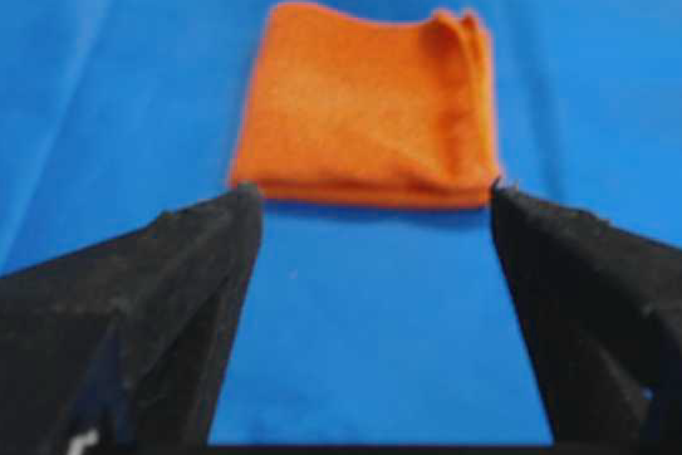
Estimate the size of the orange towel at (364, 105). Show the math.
Actual size ≈ 14.0 cm
Edge pixels: (248, 98), (493, 113)
Apparent size = √((493 - 248)² + (113 - 98)²) = 245 px
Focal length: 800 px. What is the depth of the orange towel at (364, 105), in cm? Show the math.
Depth = focal length × actual size / apparent size = 800 × 14.0 / 245 = 45.7 cm
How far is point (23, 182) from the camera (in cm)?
43.5
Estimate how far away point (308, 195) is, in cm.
42.7
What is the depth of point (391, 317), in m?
0.382
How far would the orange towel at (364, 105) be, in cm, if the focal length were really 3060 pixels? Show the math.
Depth = focal length × actual size / apparent size = 3060 × 14.0 / 245 = 174.9 cm
